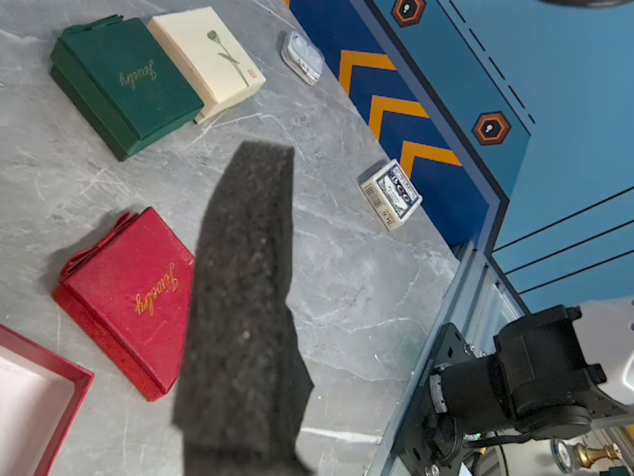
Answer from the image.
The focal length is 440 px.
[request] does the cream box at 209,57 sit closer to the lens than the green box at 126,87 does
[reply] no
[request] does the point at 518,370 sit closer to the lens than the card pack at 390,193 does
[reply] yes
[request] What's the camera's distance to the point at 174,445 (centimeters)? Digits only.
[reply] 25.9
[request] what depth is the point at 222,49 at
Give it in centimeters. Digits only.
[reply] 40.3
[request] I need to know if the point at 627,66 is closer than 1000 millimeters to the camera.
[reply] yes
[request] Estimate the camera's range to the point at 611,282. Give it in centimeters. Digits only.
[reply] 69.0
